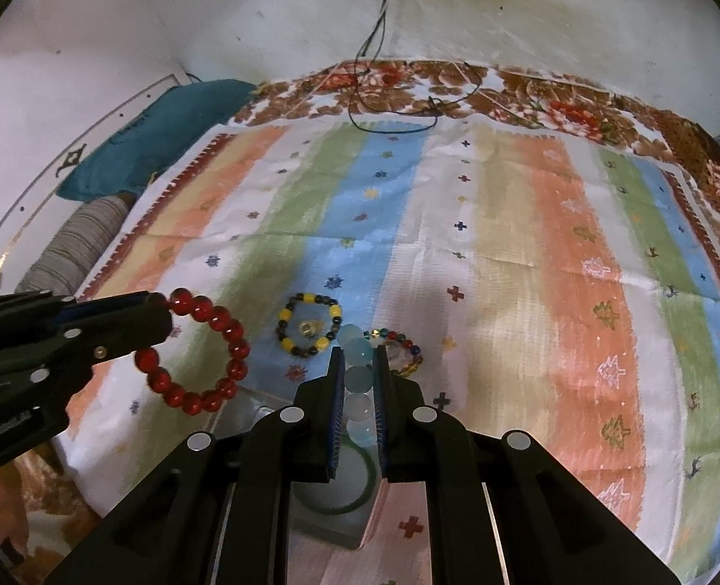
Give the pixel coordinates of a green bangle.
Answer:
(360, 500)

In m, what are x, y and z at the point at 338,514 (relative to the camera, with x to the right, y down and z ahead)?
(-0.018, 0.182, 0.199)

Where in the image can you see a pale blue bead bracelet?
(357, 353)

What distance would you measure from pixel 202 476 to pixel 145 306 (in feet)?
0.28

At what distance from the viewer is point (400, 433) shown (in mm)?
75

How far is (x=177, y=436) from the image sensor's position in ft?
0.81

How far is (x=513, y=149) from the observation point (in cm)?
47.0

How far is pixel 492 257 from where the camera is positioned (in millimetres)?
330

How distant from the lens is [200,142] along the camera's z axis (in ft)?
2.30

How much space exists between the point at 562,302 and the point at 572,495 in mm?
294

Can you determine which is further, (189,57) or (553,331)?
(189,57)

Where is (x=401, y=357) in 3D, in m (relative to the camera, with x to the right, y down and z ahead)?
(0.039, 0.061, 0.280)

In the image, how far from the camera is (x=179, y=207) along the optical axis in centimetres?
53.2

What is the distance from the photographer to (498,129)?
0.52 meters

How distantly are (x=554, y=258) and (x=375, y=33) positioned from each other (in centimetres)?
82.8

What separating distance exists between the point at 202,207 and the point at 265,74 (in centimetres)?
70.4

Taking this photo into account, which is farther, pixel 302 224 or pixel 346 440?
pixel 302 224

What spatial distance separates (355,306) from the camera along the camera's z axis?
0.33 m

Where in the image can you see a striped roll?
(70,255)

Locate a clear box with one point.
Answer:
(335, 515)

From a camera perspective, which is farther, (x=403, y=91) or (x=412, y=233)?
(x=403, y=91)
